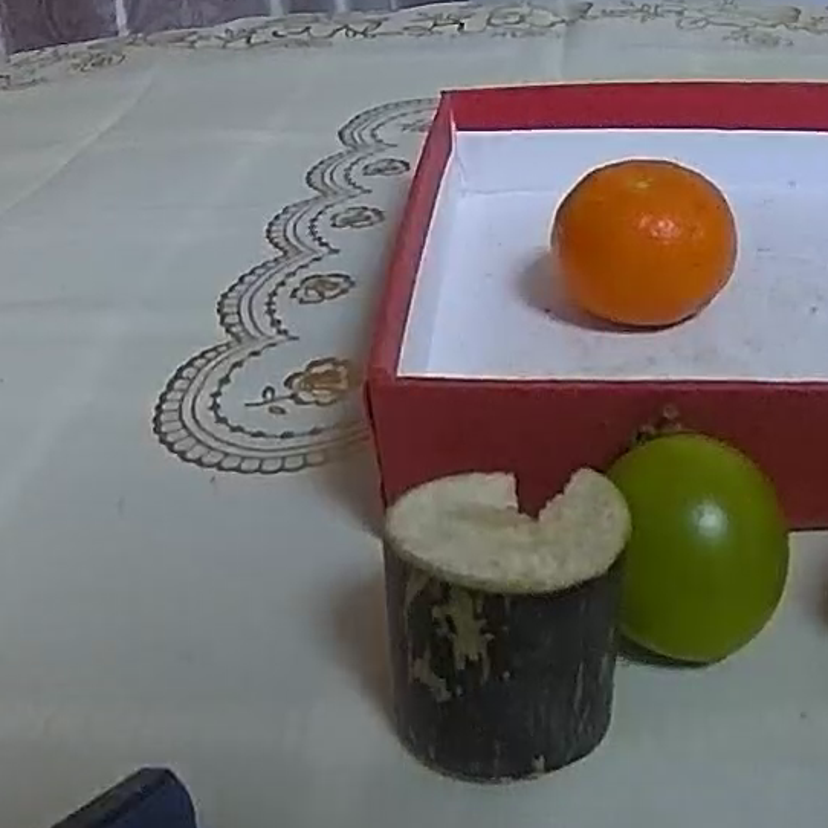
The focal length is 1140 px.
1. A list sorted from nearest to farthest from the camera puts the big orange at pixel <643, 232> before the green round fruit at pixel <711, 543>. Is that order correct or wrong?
wrong
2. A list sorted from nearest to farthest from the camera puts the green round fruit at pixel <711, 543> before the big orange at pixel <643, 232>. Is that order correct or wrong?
correct
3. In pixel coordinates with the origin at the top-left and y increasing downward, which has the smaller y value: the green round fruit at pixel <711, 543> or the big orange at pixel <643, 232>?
the big orange
